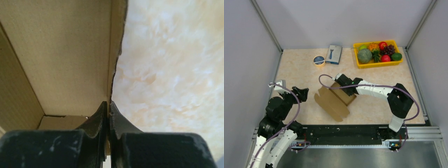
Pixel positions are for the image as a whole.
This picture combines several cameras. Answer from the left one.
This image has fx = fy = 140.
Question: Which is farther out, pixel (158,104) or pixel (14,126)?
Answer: That's pixel (158,104).

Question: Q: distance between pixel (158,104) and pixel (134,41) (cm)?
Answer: About 12.7 cm, straight-line.

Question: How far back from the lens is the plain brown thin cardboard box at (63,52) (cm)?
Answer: Close to 14.3 cm.

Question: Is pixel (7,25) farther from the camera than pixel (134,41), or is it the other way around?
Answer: Pixel (134,41), I'd say.

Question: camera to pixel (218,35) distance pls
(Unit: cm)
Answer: Estimated at 22.9 cm.

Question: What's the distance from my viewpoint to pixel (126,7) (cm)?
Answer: Somewhere near 16.3 cm.

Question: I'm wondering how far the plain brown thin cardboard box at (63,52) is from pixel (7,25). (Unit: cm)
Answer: Looks like 5.3 cm.

